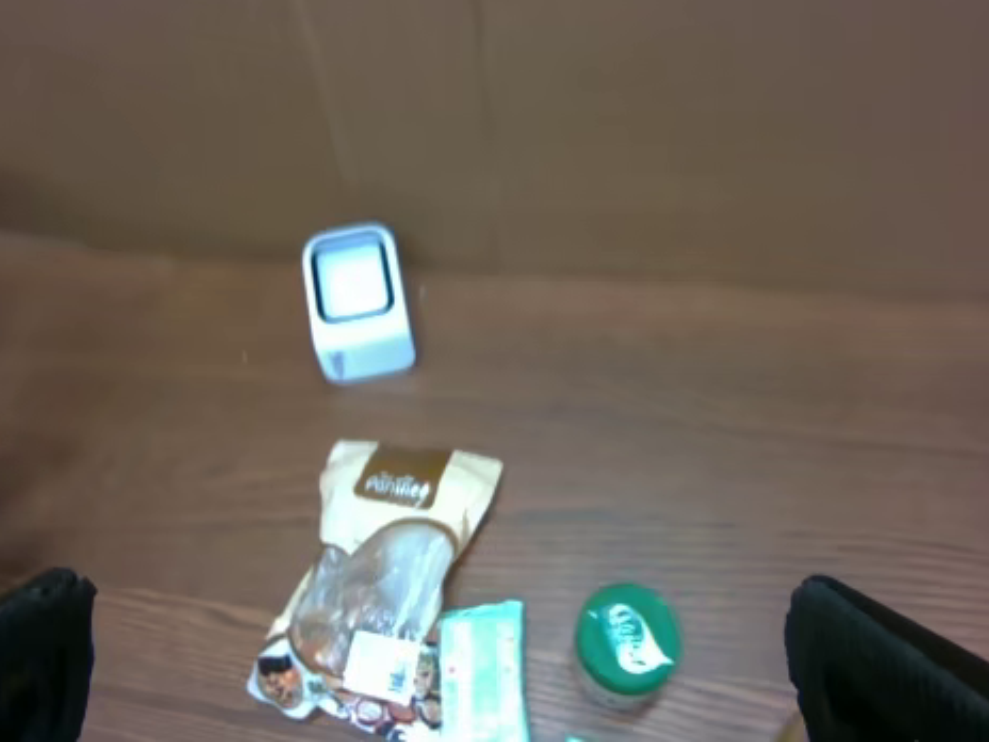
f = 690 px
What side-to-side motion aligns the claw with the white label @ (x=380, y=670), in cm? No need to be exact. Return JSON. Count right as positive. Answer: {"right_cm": -5}
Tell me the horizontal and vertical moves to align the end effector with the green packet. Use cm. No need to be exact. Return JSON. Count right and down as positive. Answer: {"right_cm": 1, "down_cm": 32}
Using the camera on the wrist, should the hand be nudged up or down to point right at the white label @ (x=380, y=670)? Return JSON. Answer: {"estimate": "down"}
